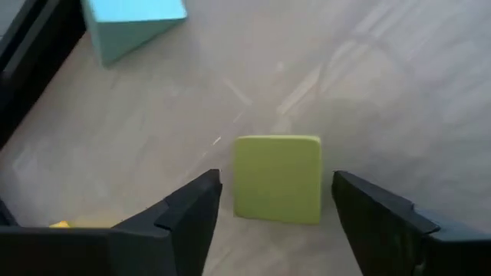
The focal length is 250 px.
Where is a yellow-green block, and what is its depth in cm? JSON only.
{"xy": [277, 161], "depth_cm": 8.6}
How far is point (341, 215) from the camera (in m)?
0.097
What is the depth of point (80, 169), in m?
0.148
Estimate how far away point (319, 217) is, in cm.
8.4
